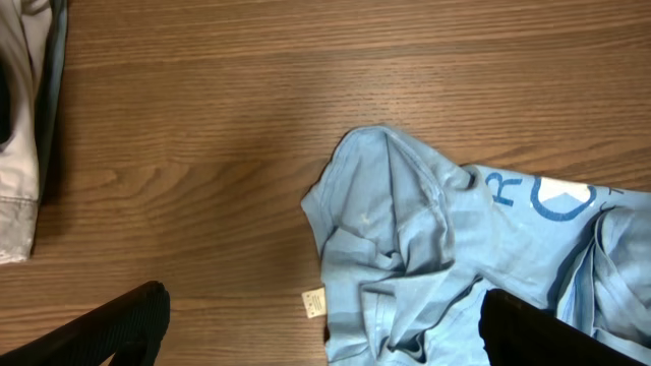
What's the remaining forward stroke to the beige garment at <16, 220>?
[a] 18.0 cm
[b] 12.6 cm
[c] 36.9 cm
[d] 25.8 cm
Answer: [b]
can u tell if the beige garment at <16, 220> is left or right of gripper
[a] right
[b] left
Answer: [b]
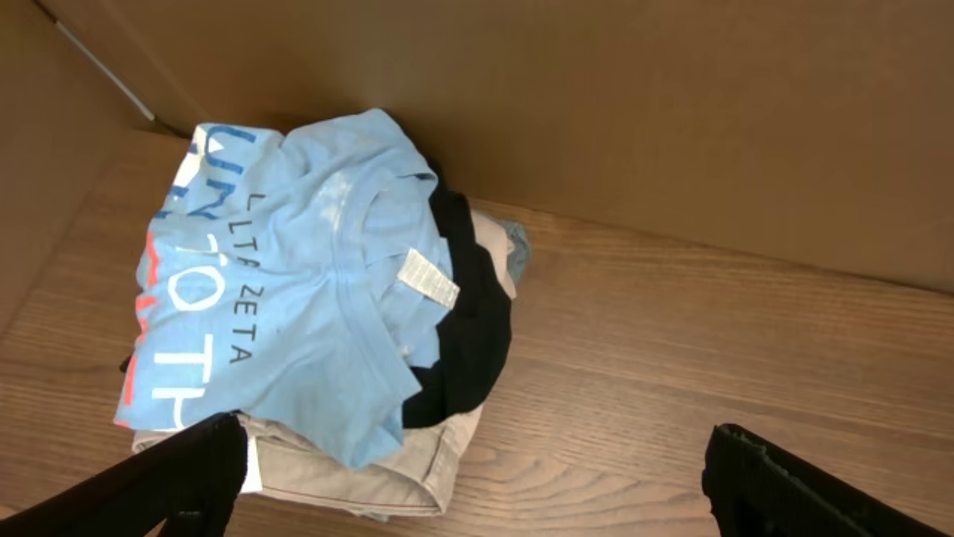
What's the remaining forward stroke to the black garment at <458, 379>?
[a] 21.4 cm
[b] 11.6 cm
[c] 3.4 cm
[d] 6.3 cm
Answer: [a]
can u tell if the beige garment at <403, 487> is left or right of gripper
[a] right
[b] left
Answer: [b]
